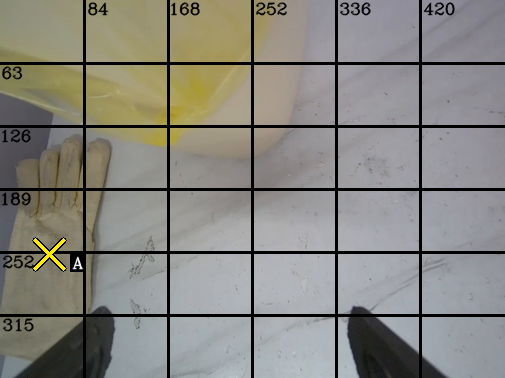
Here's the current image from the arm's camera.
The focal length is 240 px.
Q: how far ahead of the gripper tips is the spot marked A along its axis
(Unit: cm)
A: Approximately 16.1cm
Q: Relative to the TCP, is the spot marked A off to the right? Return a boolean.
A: False
